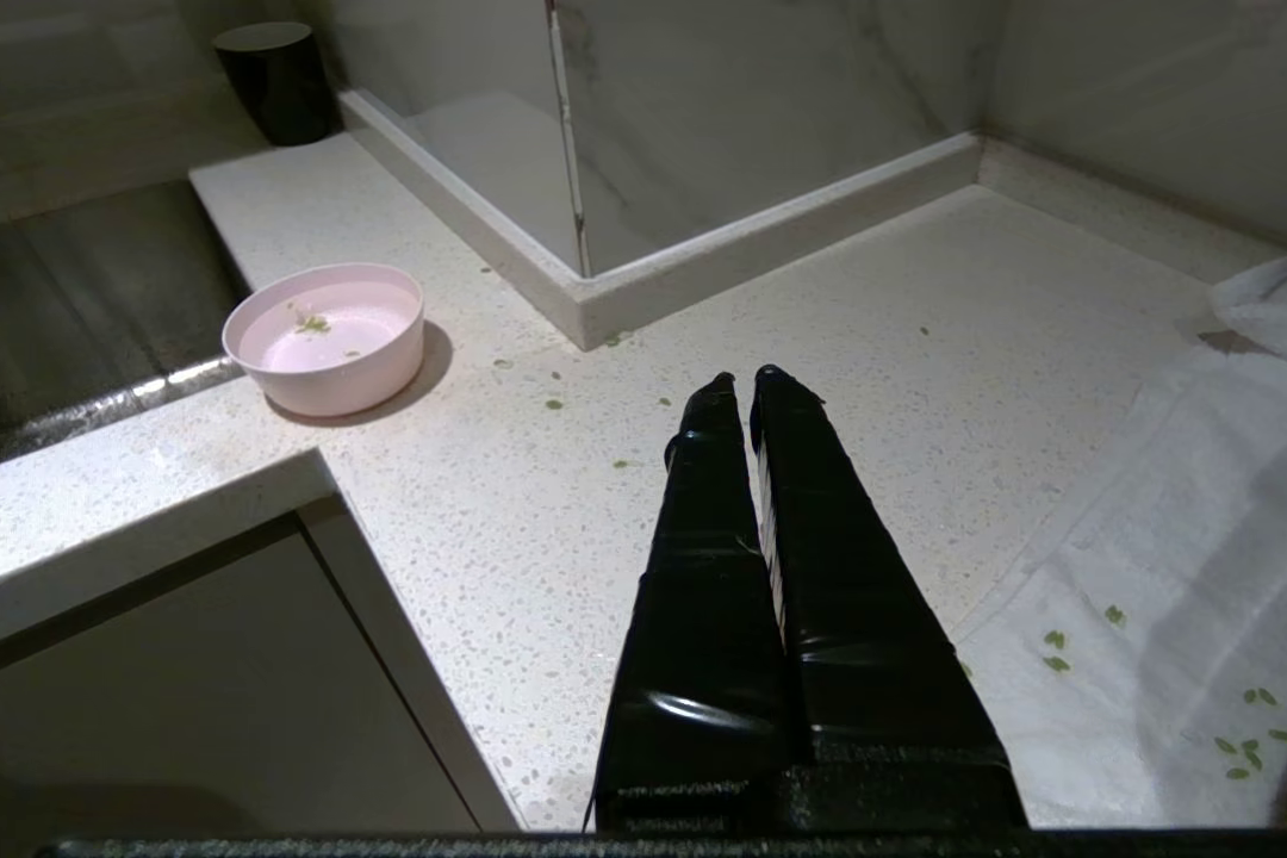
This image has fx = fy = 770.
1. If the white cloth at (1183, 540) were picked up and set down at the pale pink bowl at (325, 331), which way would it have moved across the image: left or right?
left
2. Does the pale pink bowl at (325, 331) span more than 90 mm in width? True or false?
true
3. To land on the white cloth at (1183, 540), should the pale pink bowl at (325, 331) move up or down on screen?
down
